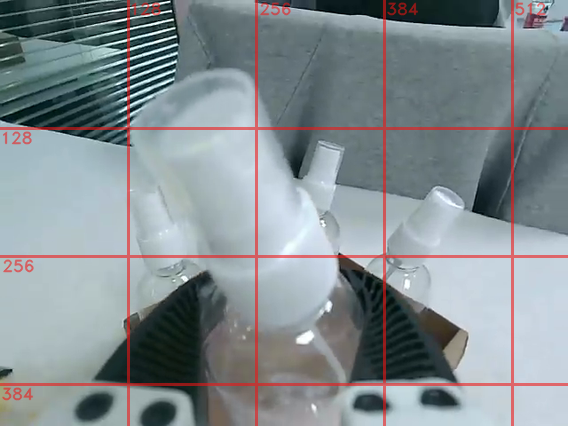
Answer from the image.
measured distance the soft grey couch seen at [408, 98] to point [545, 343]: 0.248m
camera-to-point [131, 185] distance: 0.472m
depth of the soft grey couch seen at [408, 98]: 0.402m
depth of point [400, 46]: 0.367m
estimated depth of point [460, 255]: 0.399m
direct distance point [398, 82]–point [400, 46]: 0.036m
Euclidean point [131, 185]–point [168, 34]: 0.885m
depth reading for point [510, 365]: 0.298m
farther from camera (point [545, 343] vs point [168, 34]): point [168, 34]
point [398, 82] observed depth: 0.393m
